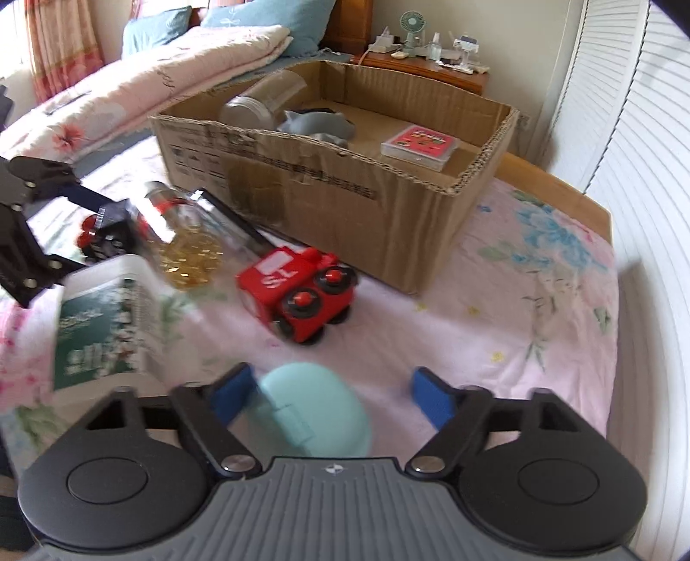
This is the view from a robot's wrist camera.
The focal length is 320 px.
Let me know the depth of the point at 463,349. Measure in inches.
About 6.6 inches from the camera.

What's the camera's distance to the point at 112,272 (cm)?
Looks like 14.6 centimeters.

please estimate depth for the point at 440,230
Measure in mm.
I'd estimate 142 millimeters.

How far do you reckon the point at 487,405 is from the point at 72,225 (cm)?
My estimate is 36.8 centimeters.

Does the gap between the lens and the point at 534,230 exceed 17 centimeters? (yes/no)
Yes.

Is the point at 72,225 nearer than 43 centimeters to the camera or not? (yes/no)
Yes.

